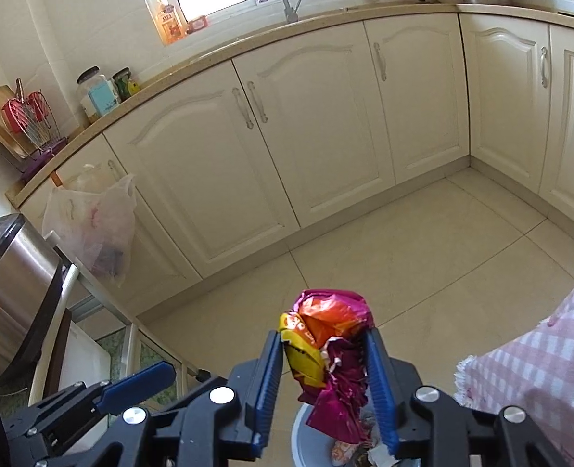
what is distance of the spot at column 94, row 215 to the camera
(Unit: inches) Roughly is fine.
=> 28
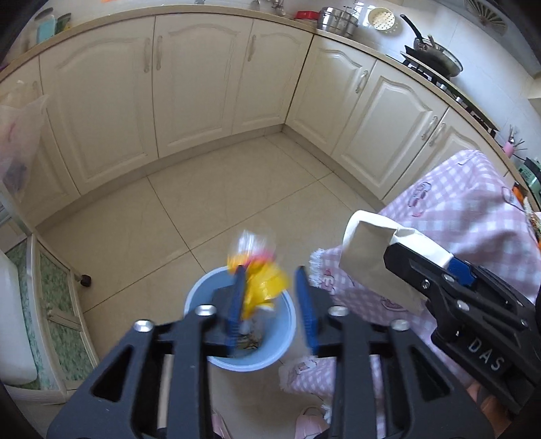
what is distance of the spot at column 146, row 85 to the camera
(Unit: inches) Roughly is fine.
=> 22
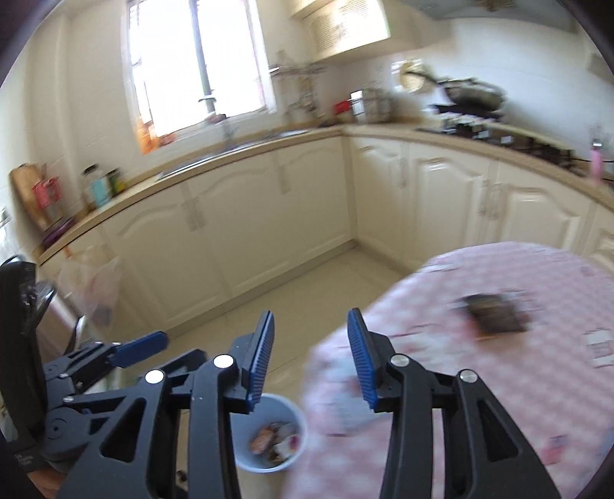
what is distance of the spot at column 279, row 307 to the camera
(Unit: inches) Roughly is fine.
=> 49
